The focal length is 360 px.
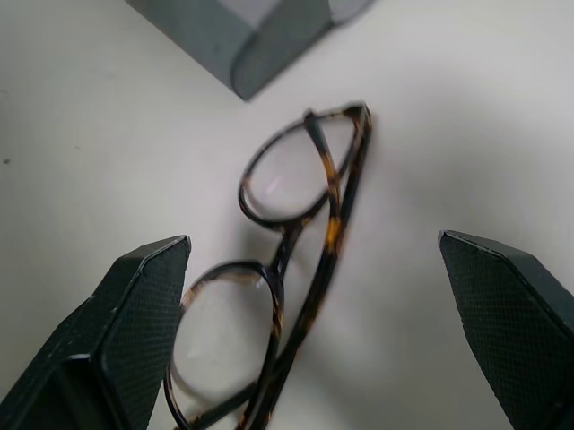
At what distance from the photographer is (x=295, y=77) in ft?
0.531

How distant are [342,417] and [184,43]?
0.577ft

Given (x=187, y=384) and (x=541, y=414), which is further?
(x=187, y=384)

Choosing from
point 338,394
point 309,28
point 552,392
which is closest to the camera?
point 552,392

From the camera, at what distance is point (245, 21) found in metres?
0.138

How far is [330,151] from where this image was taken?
14.4cm

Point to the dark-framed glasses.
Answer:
[279,270]

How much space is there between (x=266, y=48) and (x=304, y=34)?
2.2 cm

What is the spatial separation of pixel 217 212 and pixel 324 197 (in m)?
0.043

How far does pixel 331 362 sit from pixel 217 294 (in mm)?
47

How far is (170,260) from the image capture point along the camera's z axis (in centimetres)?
8.6

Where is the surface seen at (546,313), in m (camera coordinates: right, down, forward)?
(0.046, 0.018, 0.062)

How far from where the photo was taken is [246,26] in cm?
13.8

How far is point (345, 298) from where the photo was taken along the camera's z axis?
124 millimetres

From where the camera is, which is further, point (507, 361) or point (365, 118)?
point (365, 118)

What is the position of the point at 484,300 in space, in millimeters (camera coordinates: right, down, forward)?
(46, 20, 80)

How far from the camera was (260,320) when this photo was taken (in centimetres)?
12.6

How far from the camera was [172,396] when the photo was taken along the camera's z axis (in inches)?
4.80
